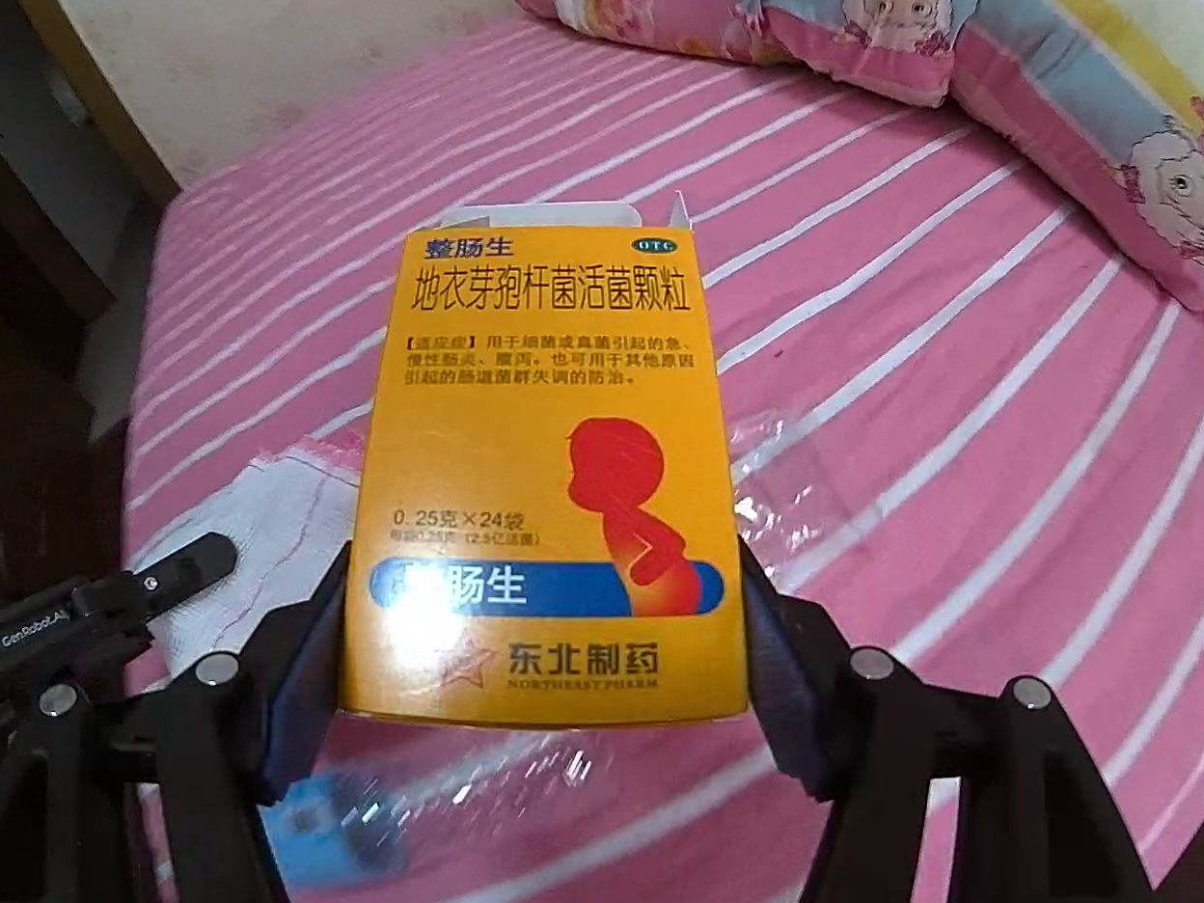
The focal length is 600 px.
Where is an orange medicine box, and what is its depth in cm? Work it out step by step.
Location: (541, 478)
Edge pixels: (362, 466), (730, 480)
Apparent span = √((730 - 362)² + (480 - 466)²) = 368 px
Actual span ≈ 6.7 cm
Distance = focal length × actual span / apparent span = 600 × 6.7 / 368 = 10.9 cm
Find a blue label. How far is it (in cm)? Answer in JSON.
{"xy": [368, 824], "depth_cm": 22.4}
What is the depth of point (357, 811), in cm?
22.8
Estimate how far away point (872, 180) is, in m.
0.408
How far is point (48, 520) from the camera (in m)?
1.072
